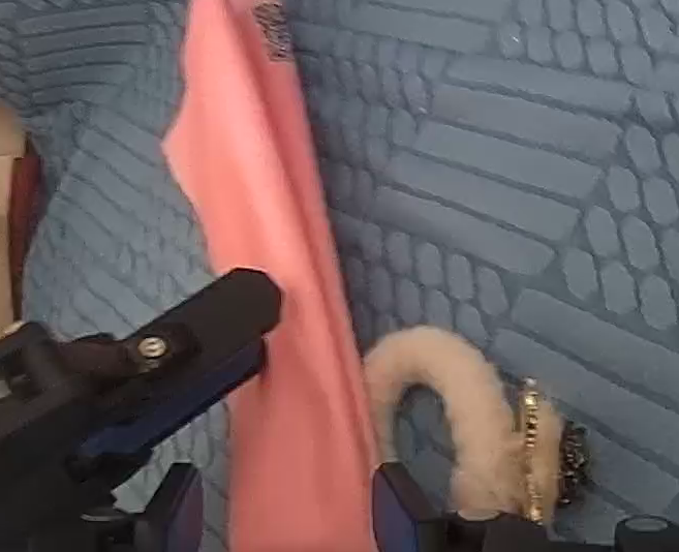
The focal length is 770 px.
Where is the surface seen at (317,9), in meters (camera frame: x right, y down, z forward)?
(-0.007, -0.094, 0.261)

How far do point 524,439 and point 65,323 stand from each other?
20.5cm

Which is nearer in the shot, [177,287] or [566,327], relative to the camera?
[566,327]

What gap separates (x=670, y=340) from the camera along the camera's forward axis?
161 mm

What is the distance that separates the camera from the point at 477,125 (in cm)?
21.0

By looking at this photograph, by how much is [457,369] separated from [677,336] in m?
0.054

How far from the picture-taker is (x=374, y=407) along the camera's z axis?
196mm

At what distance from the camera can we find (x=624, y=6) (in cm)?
19.0

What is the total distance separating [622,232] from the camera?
176 mm

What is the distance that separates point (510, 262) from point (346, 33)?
0.105 metres

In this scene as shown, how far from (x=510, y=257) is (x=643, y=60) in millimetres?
63

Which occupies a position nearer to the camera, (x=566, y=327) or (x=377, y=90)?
(x=566, y=327)

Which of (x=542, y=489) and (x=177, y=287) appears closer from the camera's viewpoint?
(x=542, y=489)

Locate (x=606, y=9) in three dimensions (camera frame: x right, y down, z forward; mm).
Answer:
(74, -73, 194)

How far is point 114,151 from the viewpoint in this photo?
31.2 cm

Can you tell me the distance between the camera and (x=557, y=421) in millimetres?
167

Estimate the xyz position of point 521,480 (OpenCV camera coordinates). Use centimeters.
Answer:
(4.1, 4.5, 16.2)

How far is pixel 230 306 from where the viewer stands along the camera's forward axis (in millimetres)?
184

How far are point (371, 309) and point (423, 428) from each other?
40 mm

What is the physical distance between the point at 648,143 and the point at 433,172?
0.063 metres

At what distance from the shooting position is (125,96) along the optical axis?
1.047 feet
